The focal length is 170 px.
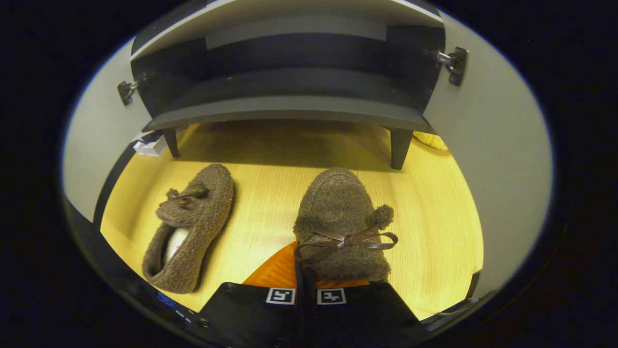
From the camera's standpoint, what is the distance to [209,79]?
0.31 m

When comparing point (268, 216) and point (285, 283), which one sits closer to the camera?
point (285, 283)

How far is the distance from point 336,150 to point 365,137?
0.08m

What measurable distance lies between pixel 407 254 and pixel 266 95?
321 millimetres

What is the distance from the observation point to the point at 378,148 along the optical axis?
0.30 metres

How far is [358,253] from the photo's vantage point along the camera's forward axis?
9.6 centimetres

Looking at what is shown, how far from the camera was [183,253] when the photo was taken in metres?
0.12

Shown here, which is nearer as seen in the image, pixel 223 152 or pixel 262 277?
pixel 262 277

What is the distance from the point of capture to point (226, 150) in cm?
29.4

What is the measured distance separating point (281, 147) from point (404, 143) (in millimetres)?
215

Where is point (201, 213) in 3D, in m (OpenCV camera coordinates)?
(-0.124, 0.051, 0.154)

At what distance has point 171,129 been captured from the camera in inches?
9.03

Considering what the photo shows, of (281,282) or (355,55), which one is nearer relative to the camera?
(281,282)

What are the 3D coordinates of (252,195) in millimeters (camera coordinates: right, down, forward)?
(-83, 37, 232)

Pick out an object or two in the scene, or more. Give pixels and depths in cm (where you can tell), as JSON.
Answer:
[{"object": "shoe cabinet", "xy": [290, 108], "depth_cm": 17.4}, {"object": "small white box", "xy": [150, 147]}, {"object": "wooden floor", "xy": [264, 192], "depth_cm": 23.7}]

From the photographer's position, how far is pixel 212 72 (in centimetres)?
31.7

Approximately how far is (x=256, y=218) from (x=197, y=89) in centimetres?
35.3

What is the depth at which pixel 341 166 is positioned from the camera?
27.2 cm
